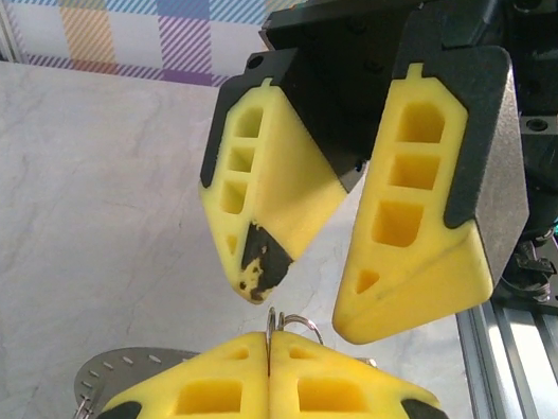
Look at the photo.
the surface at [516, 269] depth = 0.352m
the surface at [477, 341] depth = 0.315m
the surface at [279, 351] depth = 0.081m
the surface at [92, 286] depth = 0.329m
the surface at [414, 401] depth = 0.065m
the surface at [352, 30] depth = 0.119m
